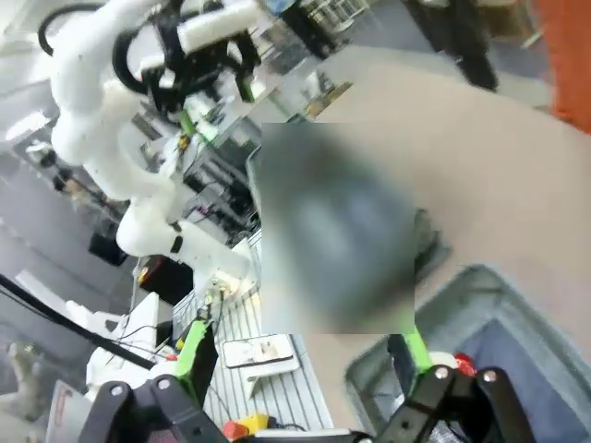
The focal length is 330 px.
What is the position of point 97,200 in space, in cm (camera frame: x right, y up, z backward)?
(-151.4, 21.3, -222.8)

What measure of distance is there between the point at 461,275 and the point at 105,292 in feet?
10.432

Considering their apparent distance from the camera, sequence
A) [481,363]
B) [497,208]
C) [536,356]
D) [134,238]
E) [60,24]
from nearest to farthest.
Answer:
[536,356] < [481,363] < [497,208] < [134,238] < [60,24]

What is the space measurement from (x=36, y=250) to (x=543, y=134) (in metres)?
3.408

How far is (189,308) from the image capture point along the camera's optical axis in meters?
1.045

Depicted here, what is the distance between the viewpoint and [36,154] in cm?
168.5

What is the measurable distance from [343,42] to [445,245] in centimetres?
440.4

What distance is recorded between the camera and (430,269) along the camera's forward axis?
0.458m

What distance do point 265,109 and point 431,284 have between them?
2330 mm

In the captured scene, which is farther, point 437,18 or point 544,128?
point 437,18

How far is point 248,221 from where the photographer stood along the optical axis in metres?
2.394

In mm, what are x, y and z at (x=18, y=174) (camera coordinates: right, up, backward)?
(-2889, 560, -2574)

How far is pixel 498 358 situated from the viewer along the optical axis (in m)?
0.317

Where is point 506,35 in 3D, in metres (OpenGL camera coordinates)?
(1.527, 1.405, -1.791)

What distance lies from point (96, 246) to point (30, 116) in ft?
7.145

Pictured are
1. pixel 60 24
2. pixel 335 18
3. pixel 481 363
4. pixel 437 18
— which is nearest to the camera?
pixel 481 363

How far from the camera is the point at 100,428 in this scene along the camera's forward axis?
0.238ft

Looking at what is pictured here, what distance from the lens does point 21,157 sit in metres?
2.710

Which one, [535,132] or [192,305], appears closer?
[535,132]

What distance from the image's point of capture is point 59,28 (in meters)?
2.106

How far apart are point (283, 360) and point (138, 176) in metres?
0.553

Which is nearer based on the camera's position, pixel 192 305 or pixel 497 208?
pixel 497 208

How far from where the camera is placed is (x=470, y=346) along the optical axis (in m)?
0.350
